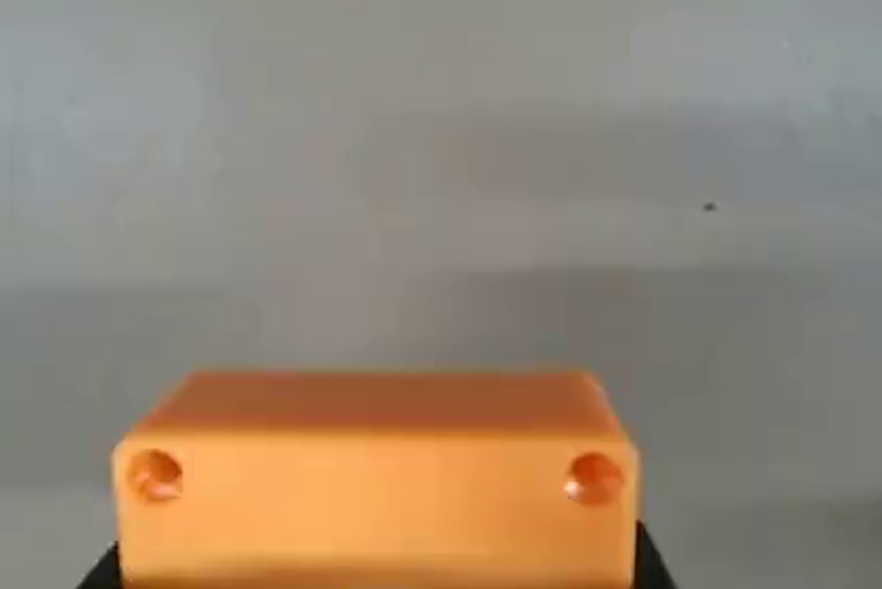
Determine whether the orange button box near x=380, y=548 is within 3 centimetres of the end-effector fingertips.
no
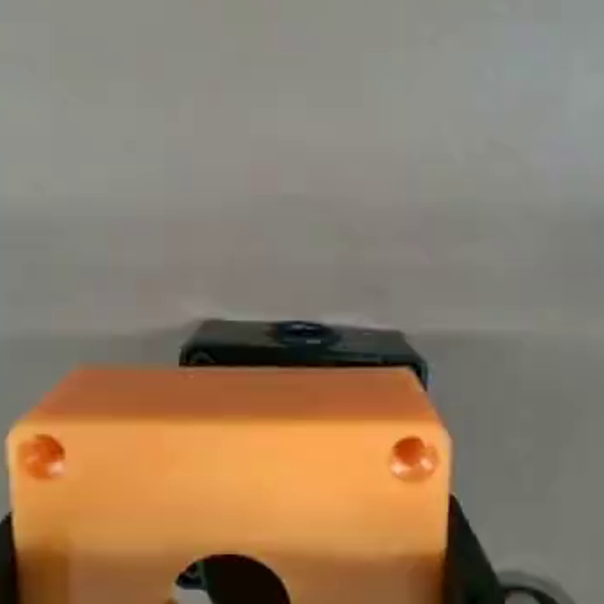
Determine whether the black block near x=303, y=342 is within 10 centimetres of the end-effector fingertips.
yes
